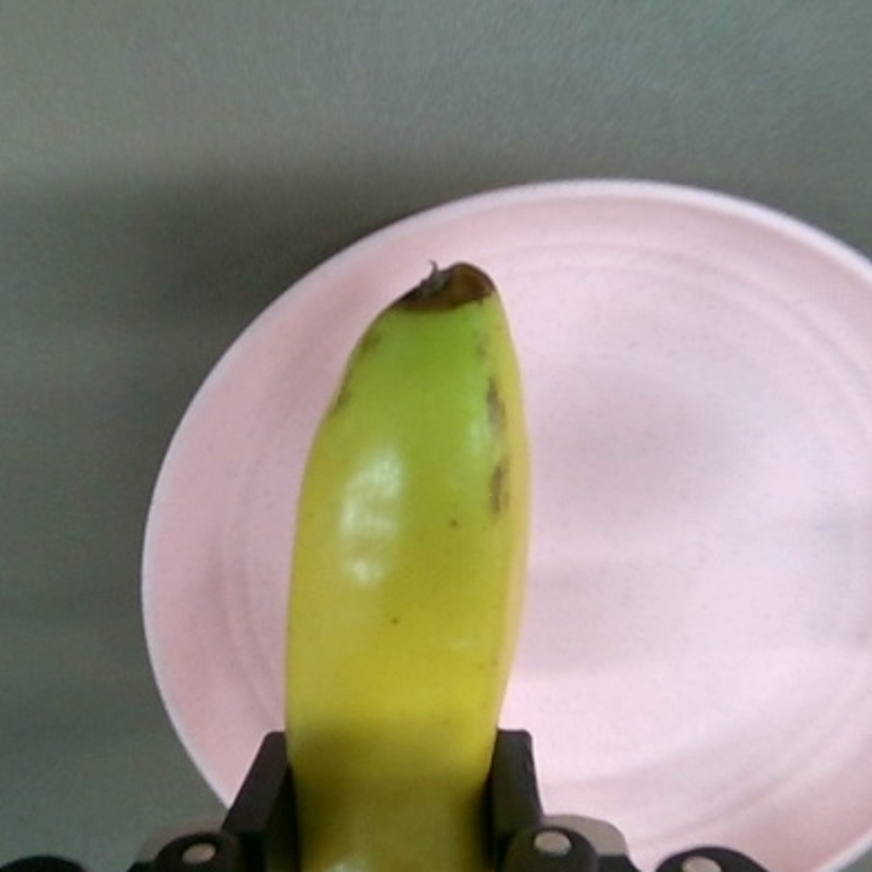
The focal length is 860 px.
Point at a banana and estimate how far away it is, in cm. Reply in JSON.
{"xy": [410, 539], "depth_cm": 11.8}
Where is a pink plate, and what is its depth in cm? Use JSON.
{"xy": [781, 532], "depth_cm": 20.8}
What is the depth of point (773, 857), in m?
0.226
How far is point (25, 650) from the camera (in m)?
0.232
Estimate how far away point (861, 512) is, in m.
0.202
